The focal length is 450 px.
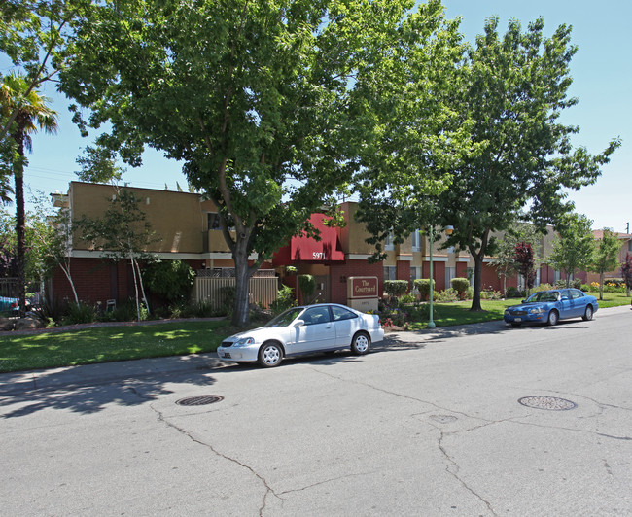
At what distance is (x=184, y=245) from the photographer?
862 inches

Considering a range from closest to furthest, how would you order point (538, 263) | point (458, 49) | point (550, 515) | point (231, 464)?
point (550, 515), point (231, 464), point (458, 49), point (538, 263)

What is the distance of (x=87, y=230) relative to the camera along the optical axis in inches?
682

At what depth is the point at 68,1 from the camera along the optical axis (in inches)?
503

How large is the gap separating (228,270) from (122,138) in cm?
1137

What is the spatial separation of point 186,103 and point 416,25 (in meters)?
7.81

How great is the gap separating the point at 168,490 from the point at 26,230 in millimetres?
18628

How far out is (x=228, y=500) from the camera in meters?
3.93

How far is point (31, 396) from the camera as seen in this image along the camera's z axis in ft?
26.7

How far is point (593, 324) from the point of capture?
1880 cm

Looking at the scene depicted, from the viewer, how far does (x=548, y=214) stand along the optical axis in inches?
869

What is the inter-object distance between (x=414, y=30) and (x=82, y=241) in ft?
50.5

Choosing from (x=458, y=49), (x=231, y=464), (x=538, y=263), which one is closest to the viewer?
(x=231, y=464)

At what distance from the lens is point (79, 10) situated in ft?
42.2

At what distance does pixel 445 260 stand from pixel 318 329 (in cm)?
2230

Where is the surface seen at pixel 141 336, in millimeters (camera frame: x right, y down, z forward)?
(-5572, 2499, 14359)

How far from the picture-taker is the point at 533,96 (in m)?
21.2

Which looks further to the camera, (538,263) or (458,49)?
(538,263)

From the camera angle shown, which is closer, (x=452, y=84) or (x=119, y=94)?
(x=119, y=94)

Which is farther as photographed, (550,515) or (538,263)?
(538,263)

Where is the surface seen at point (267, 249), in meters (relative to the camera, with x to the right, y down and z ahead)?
(-1.65, -0.32, 15.46)

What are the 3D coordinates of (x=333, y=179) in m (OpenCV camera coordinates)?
(0.60, -2.82, 15.99)

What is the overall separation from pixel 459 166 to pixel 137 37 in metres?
15.1
